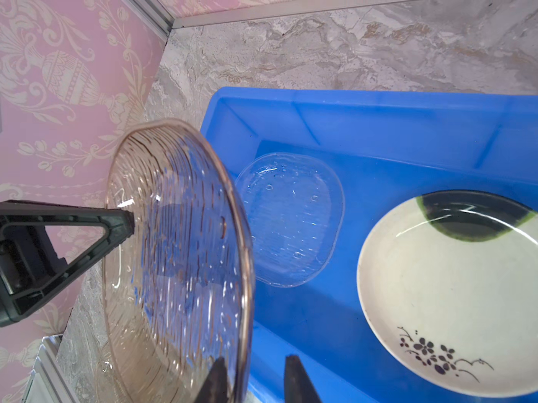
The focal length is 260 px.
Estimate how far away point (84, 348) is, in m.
0.505
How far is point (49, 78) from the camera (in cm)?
47.1
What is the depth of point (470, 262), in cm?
21.9
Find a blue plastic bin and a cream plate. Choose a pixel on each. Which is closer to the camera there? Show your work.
Blue plastic bin: at (534, 150), depth ~ 17.5 cm
Cream plate: at (478, 293), depth ~ 21.3 cm
Depths: 17.5 < 21.3
Closer: blue plastic bin
